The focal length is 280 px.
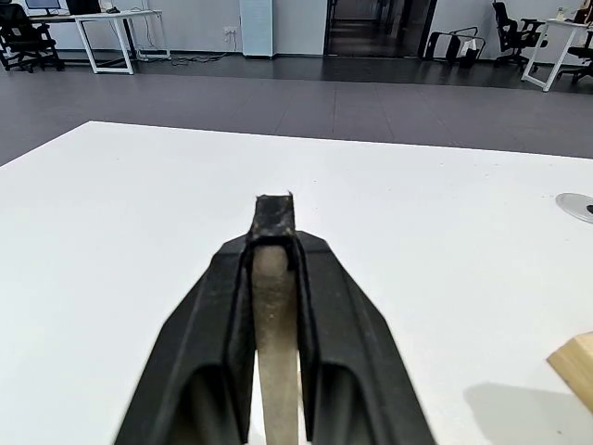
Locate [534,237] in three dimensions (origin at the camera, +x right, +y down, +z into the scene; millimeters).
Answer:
(249, 5, 290)

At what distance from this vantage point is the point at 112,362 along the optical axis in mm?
178

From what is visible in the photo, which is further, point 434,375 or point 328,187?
point 328,187

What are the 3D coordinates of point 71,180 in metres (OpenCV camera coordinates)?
(-0.288, -0.069, 0.366)

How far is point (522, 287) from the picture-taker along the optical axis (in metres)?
0.24

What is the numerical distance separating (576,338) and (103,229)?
392 millimetres

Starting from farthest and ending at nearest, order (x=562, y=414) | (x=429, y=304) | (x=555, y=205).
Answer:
(x=555, y=205) > (x=429, y=304) > (x=562, y=414)

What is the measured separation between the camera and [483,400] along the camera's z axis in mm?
168

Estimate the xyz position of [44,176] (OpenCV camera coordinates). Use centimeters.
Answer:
(-33.1, -7.5, 37.3)

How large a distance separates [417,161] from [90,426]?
0.46 meters

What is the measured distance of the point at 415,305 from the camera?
22.0 centimetres

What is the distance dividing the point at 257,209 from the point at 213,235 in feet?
0.66

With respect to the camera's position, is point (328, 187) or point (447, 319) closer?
point (447, 319)

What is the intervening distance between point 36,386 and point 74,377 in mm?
21

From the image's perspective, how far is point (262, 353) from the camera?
8.3 cm

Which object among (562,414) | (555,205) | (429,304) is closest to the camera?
(562,414)

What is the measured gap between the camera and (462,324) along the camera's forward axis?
0.685ft

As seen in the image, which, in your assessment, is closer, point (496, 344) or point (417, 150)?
point (496, 344)

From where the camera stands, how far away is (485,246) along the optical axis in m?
0.28

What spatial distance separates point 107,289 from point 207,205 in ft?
0.45

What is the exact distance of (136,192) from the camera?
345 millimetres

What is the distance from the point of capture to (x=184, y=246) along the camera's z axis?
0.888ft

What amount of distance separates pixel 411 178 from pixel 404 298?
0.709 ft
